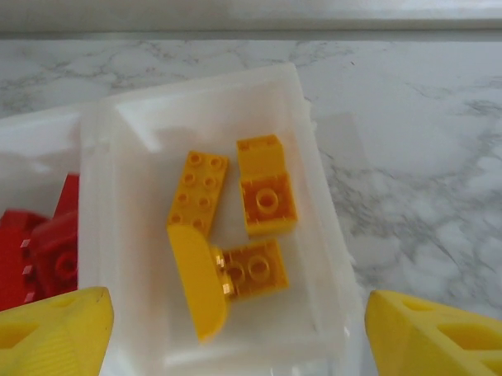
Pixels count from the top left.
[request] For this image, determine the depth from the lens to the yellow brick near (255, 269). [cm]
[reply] Around 21 cm.
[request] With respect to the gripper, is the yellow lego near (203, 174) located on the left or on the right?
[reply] Left.
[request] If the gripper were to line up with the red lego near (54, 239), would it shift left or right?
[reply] Left.
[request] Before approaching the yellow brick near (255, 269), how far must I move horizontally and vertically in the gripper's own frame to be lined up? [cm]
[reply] 1 cm right, 7 cm down.
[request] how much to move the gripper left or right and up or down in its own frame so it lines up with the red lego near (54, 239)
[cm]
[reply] 11 cm left, 4 cm down.
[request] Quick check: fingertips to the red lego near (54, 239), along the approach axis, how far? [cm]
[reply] Around 9 cm.
